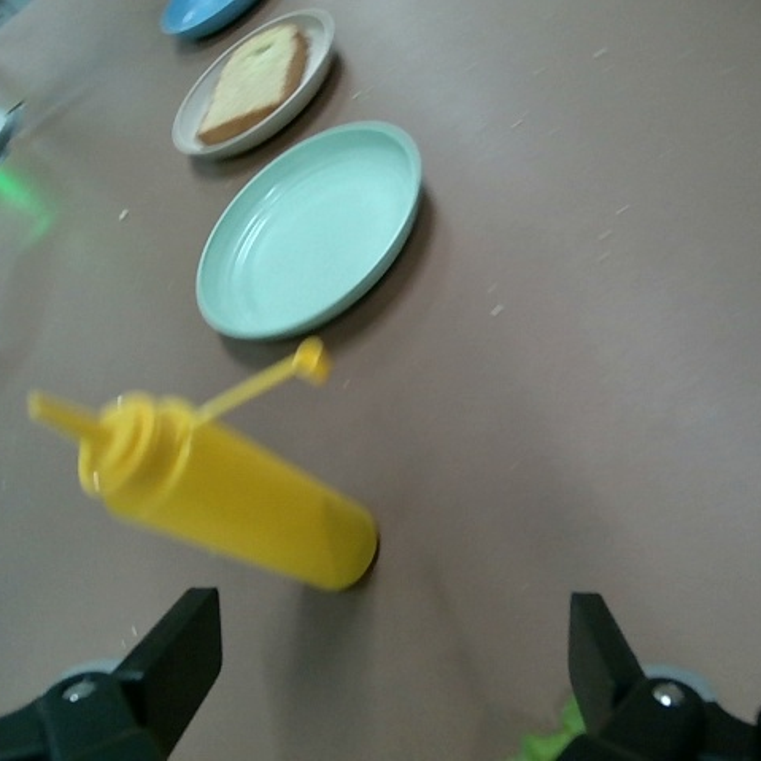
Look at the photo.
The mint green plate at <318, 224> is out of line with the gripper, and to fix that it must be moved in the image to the right.
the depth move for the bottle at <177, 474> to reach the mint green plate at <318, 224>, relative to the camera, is farther
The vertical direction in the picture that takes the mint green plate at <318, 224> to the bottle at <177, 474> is down.
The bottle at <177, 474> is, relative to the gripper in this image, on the left.
